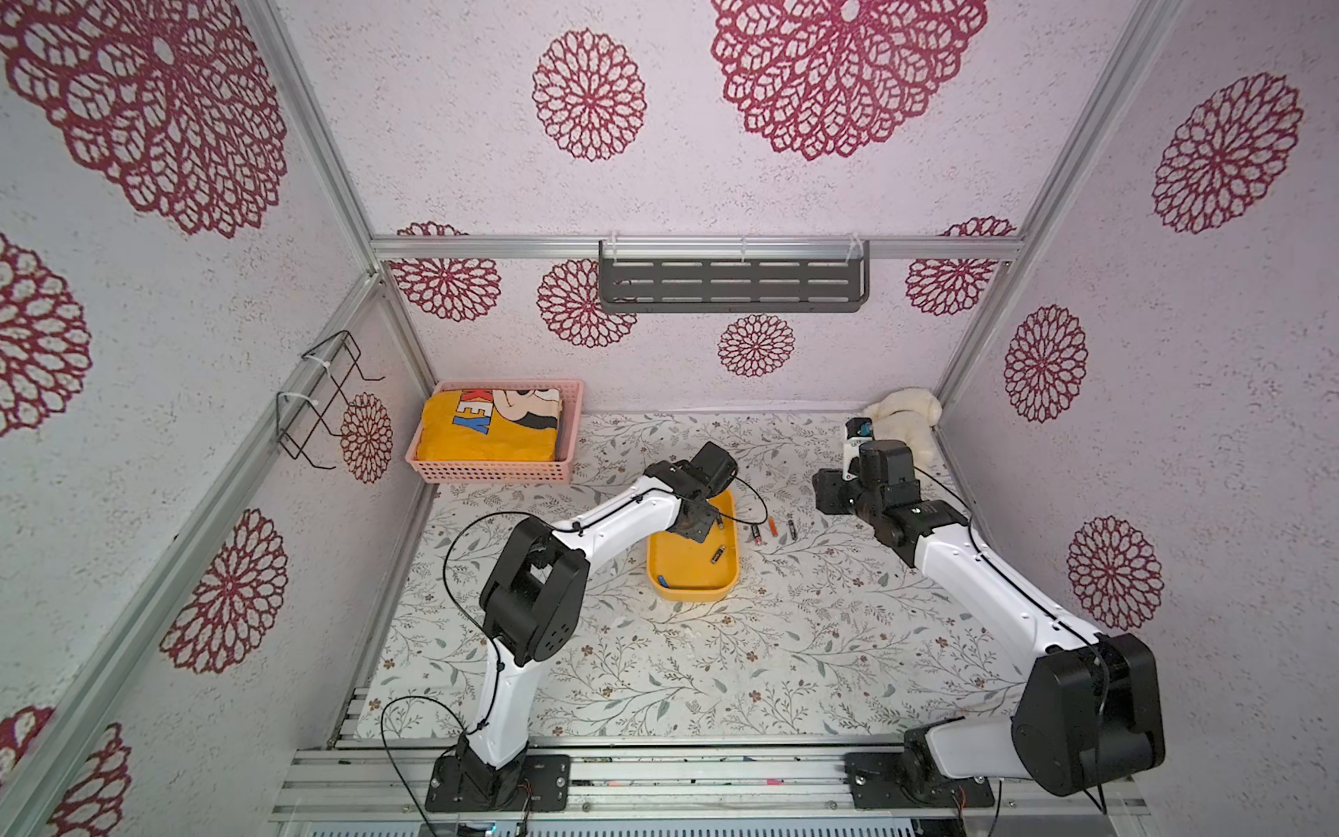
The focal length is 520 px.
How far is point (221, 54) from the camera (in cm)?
65.4
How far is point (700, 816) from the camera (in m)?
0.734
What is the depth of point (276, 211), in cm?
74.3
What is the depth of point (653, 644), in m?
0.891
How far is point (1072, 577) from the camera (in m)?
0.875
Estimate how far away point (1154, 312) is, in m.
0.723
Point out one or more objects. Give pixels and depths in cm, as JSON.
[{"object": "pink plastic basket", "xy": [468, 430], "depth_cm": 109.2}, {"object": "yellow folded cartoon shirt", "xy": [522, 424], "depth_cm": 112.8}]
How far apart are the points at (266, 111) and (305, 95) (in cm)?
6.5
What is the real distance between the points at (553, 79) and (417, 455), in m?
0.715
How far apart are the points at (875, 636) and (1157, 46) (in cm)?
94.8
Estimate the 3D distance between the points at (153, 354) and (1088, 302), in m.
1.275
